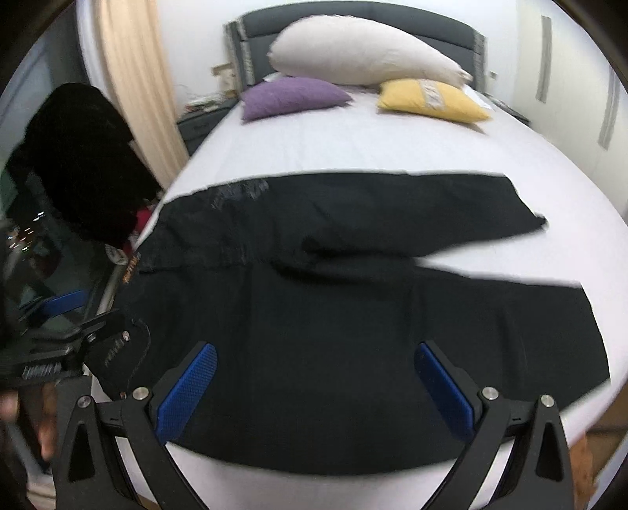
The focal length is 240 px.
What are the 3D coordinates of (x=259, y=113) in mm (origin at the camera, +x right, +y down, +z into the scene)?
(-189, -537, 705)

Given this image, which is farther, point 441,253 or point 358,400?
point 441,253

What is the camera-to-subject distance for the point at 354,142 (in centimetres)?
51.7

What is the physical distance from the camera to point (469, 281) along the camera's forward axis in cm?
25.4

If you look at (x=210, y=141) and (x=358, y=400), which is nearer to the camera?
(x=358, y=400)

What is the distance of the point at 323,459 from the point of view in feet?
0.511

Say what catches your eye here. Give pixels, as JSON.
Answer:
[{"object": "large white pillow", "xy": [365, 51]}]

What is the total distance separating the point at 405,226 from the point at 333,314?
165 mm

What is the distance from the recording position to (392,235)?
0.992 feet

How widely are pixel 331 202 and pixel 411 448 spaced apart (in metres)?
0.333

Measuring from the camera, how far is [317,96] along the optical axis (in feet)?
2.267

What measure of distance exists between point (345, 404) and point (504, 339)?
193 mm

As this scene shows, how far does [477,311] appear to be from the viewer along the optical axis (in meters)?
0.226

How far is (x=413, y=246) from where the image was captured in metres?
0.291

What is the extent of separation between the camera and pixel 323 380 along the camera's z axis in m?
0.203

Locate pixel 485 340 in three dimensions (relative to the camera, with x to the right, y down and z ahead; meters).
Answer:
(0.187, 0.080, 0.204)

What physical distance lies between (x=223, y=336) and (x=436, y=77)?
123.9 centimetres

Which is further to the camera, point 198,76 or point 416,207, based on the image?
point 198,76
